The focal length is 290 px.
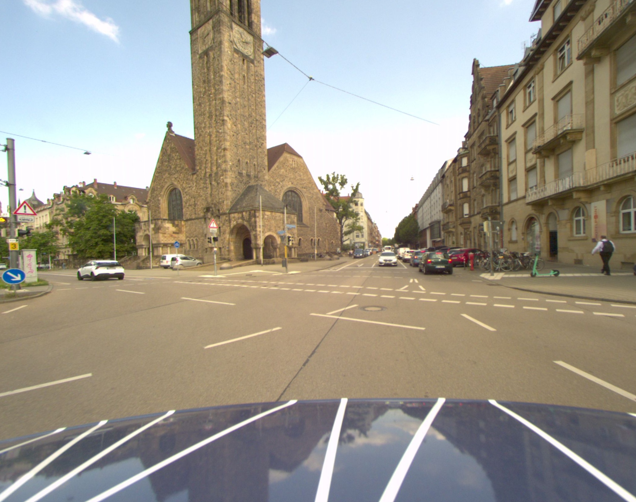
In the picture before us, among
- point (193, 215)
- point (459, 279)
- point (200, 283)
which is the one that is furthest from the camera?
point (193, 215)

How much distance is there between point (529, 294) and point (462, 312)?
4.78 metres

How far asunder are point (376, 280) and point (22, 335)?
45.7ft

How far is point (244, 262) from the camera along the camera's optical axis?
3637 centimetres

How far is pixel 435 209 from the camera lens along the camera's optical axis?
69.4 meters

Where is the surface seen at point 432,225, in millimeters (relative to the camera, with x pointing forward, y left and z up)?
(67756, -27993, 6173)

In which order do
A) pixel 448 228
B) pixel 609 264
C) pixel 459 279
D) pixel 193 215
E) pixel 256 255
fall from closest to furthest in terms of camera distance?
1. pixel 609 264
2. pixel 459 279
3. pixel 256 255
4. pixel 193 215
5. pixel 448 228

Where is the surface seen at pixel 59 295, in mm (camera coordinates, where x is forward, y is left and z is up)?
(14141, 11523, -2022)

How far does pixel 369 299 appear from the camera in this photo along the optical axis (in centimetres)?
1036

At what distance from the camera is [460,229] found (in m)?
44.8

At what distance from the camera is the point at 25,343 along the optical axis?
21.0 feet

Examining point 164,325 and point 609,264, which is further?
point 609,264

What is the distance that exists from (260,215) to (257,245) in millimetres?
3607

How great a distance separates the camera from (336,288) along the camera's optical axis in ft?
42.8

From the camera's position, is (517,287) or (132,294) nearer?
(517,287)

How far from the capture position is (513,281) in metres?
13.9

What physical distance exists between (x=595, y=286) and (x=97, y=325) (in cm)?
1711

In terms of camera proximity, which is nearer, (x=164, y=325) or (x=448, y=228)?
(x=164, y=325)

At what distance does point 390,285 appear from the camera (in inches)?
559

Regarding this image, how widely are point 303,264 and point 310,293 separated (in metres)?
23.3

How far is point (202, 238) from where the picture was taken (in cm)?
4204

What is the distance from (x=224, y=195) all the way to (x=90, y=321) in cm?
3222

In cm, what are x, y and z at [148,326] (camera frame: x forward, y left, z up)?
(740, 406, -183)
